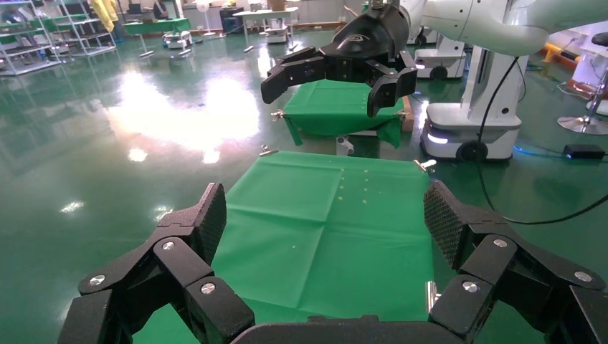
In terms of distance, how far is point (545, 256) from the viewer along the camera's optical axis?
9.9 cm

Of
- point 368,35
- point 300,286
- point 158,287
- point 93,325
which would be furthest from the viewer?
point 300,286

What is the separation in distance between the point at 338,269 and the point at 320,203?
248mm

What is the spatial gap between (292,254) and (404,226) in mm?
326

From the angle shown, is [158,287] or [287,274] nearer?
[158,287]

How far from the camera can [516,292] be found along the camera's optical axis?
100mm

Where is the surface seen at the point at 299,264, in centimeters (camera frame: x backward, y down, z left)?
(-75.7, 21.4, 1.3)

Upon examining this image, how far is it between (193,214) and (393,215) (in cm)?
83.7

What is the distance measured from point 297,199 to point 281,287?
31.5cm

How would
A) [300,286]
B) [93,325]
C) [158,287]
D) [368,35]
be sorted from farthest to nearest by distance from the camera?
[300,286] > [368,35] > [158,287] > [93,325]

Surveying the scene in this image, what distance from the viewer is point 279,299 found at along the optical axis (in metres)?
0.676

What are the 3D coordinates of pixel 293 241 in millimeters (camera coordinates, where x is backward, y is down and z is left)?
(-818, 171, 29)

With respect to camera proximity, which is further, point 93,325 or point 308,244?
point 308,244

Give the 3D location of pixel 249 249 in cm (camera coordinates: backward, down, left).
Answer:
(-79.1, 18.8, 13.9)

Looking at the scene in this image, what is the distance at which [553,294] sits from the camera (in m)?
0.093

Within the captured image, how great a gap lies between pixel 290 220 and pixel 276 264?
156 mm

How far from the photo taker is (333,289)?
697 mm

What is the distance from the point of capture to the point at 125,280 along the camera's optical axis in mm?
95

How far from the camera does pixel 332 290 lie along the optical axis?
2.271ft

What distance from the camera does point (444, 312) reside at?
0.247 feet

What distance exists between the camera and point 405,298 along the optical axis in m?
0.676

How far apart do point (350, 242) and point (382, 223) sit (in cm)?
12.3

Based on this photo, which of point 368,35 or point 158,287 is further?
point 368,35
